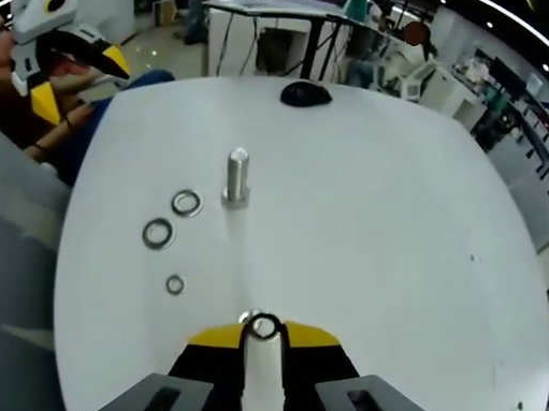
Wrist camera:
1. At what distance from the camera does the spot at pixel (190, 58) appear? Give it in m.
2.30 m.
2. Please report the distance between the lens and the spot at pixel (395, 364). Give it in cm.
17 cm.
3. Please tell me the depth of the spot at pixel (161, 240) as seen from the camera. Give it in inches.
8 in.
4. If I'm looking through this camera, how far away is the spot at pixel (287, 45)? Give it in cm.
190 cm.
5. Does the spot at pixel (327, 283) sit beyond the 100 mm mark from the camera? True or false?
True.
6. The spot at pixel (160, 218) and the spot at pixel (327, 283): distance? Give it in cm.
19 cm.
